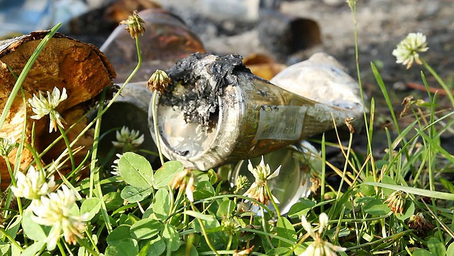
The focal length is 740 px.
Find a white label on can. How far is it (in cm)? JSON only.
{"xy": [280, 122], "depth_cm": 48.8}
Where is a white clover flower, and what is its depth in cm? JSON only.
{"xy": [59, 216], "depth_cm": 35.3}
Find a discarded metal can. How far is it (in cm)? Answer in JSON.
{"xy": [233, 113], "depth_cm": 45.8}
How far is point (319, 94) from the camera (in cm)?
58.8
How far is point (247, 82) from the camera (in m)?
0.471
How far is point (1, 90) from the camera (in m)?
0.454
